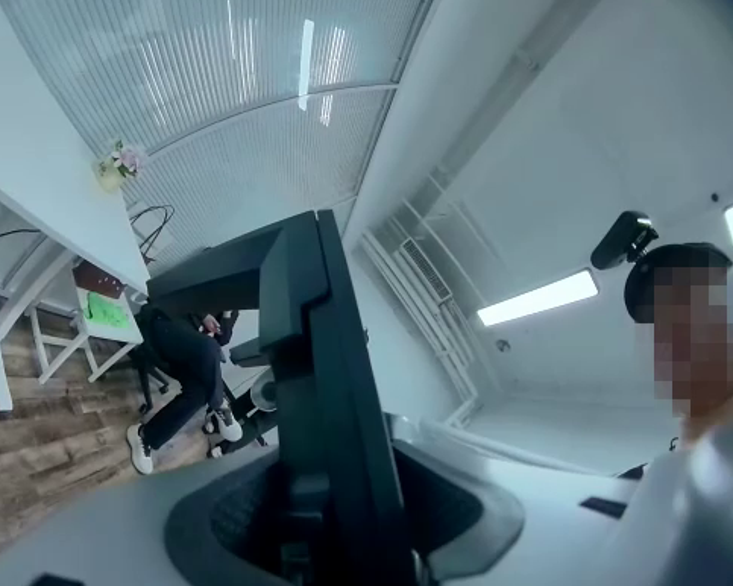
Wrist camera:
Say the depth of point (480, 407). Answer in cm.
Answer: 285 centimeters
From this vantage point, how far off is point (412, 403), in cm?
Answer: 285 centimeters
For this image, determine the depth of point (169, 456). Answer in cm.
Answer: 90 centimeters
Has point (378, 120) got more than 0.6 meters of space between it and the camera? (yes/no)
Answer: yes
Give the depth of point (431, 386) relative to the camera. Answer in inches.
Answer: 119 inches
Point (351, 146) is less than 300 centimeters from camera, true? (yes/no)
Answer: yes
